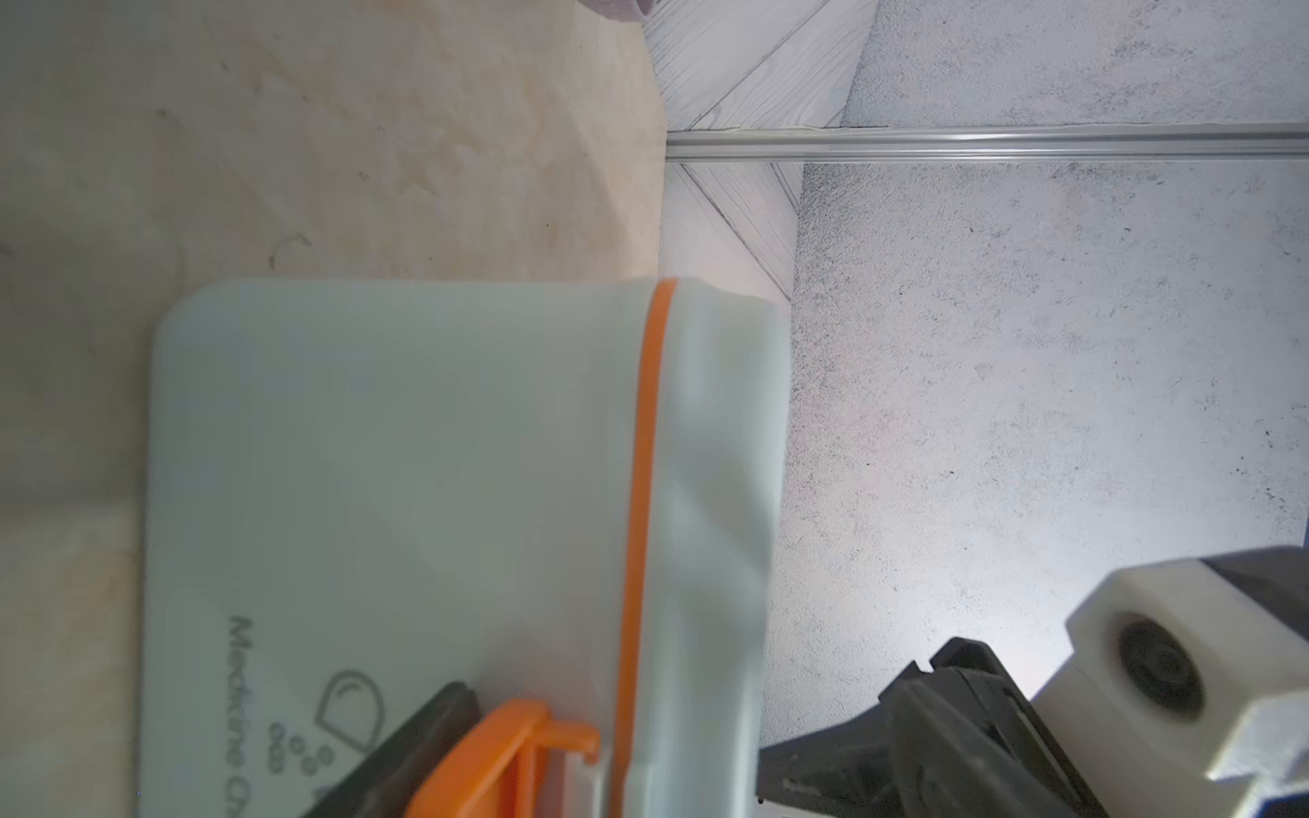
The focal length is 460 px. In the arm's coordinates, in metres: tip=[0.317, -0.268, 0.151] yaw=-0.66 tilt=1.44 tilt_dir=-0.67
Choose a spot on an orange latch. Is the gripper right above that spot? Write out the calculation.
Orange latch: at (488, 779)
Spot straight below the gripper: (358, 652)
Offset right in the picture ~ -0.025 m, after correcting for the viewing angle (in raw pixels, the point is right of the landing spot)
Offset up in the picture ~ 0.009 m, after correcting for the viewing angle (in raw pixels, the point is below the landing spot)
Picture right, in the arm's axes = (cos(yaw), sin(yaw)) = (cos(-0.66), sin(-0.66)) = (0.790, -0.613)
Picture up, in the arm's axes = (-sin(yaw), cos(yaw)) = (0.613, 0.790)
Move = offset right * picture right + offset up * picture up = -0.025 * (0.790, -0.613) + 0.009 * (0.613, 0.790) = (-0.014, 0.022) m
Target = tip + move = (0.317, -0.268) + (-0.014, 0.022) = (0.303, -0.246) m
Distance to move = sqrt((-0.014)**2 + 0.022**2) = 0.026 m
Lined up (within 0.02 m)? 0.026 >= 0.02, so no
